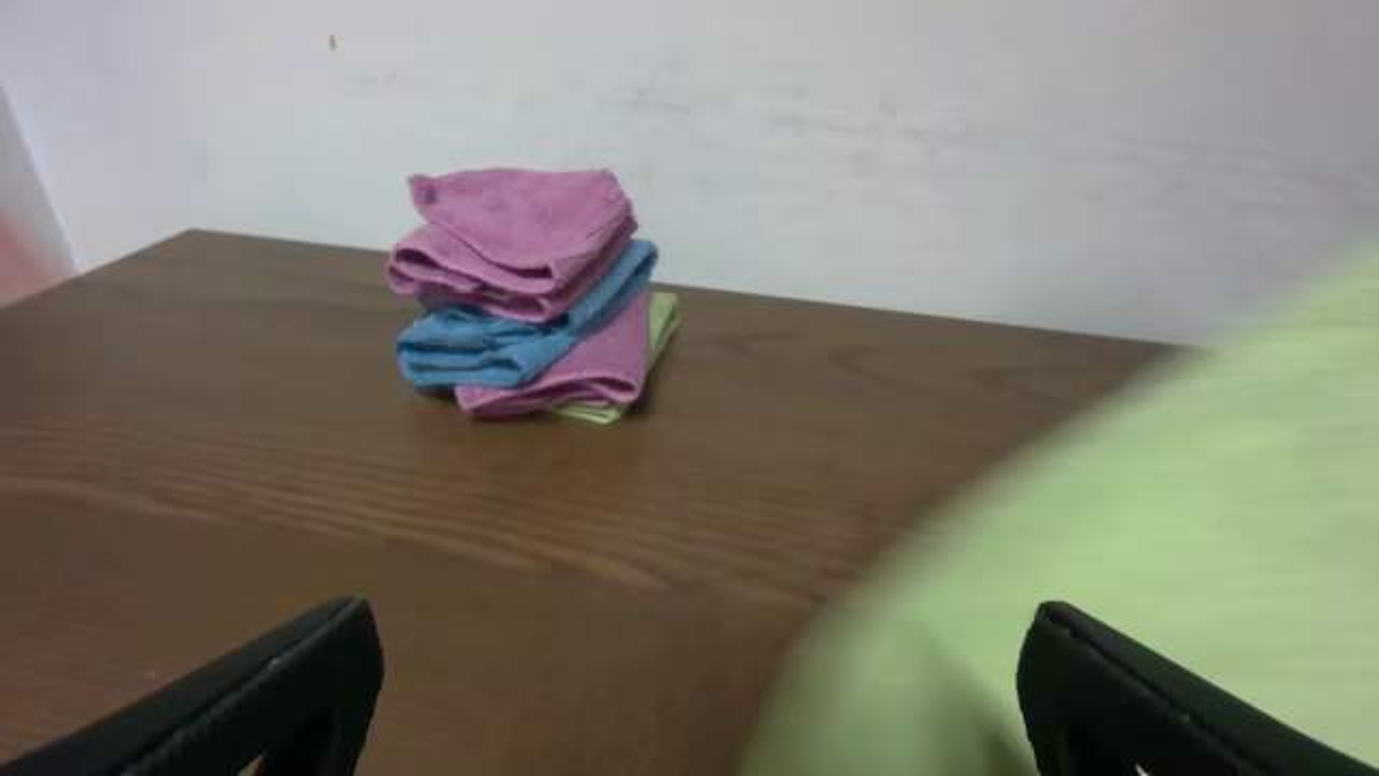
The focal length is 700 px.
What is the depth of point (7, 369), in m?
0.45
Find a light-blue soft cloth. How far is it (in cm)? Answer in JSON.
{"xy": [477, 348], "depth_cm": 40.6}
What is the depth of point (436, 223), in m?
0.40
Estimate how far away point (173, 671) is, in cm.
27.1
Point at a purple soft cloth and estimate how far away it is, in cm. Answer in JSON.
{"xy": [595, 376], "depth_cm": 40.8}
